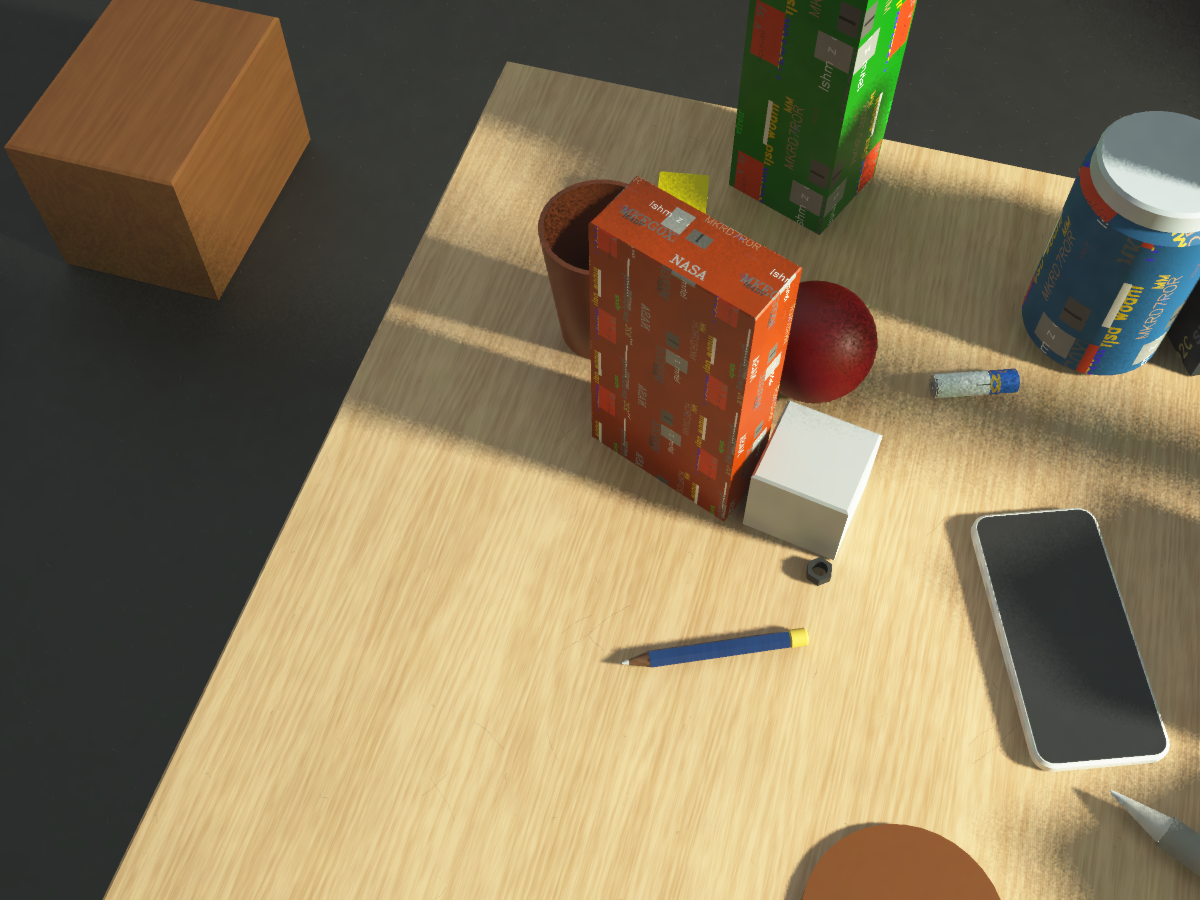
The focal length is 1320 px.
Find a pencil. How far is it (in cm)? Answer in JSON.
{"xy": [721, 648], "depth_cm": 68.9}
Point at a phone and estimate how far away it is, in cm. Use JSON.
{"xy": [1067, 641], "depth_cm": 69.2}
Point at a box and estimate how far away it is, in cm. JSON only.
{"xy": [685, 343], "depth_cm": 63.2}
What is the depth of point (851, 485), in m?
0.689
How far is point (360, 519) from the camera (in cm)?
74.1
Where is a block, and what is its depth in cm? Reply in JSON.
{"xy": [810, 479], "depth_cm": 69.1}
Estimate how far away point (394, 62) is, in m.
2.236
